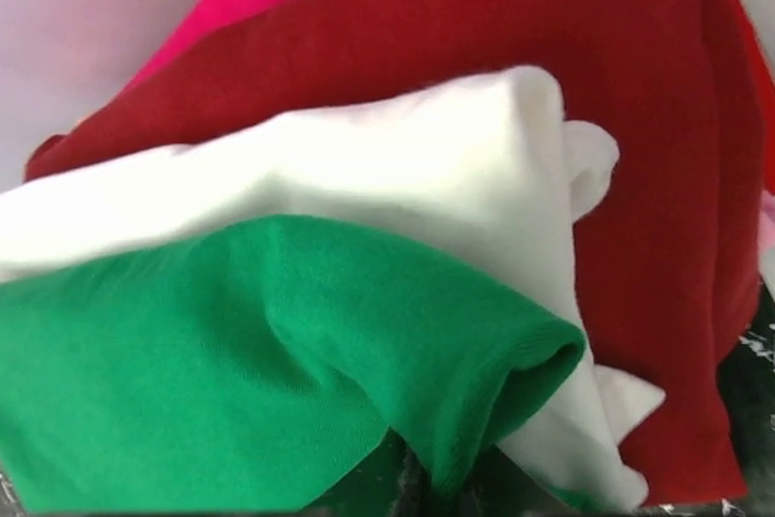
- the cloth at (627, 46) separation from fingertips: 0.097 metres
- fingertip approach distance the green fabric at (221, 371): 0.008 metres
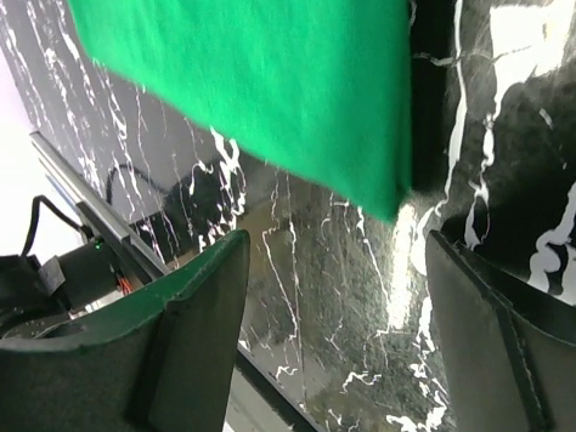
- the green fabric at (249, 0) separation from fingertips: 0.079 metres
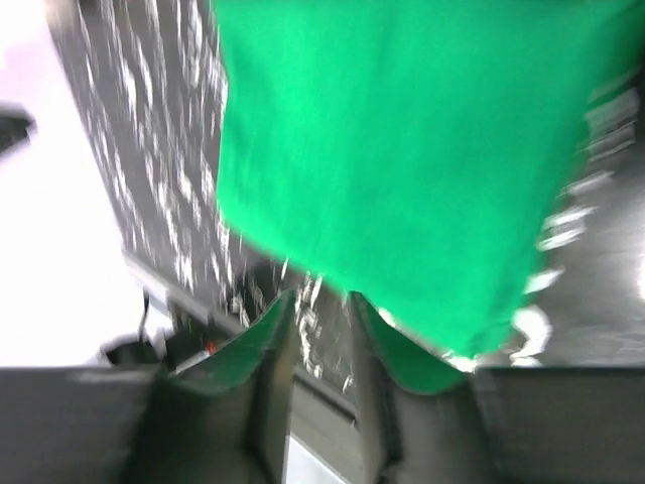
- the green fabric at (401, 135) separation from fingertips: 0.107 metres
